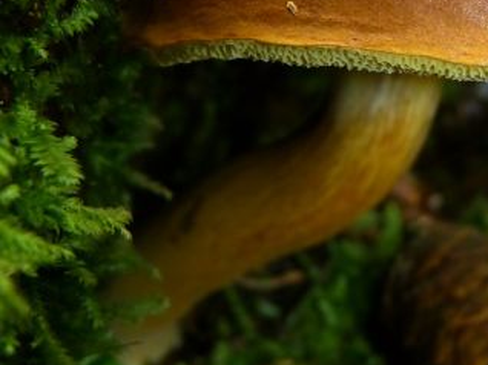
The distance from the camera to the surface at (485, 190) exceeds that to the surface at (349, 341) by 3.6 cm.
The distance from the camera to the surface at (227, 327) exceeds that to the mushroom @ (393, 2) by 7.4 cm.
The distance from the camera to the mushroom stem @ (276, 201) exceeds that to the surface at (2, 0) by 4.6 cm.
